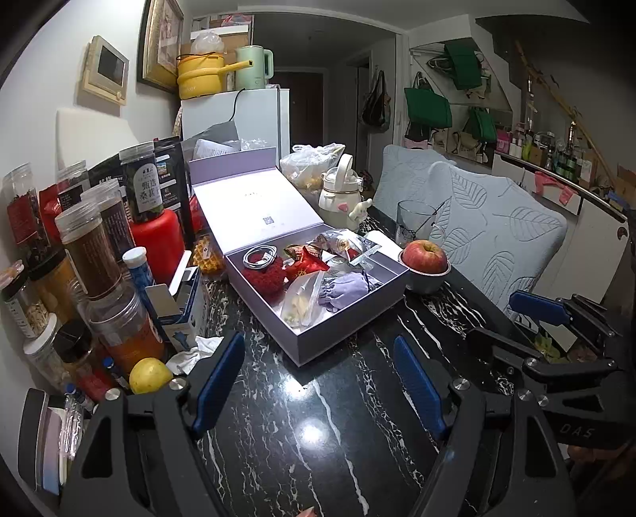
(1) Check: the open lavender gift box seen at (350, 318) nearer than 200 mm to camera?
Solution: No.
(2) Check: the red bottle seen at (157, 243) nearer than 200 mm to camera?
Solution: No.
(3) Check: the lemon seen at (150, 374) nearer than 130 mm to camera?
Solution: No.
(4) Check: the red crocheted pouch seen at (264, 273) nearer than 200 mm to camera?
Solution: No.
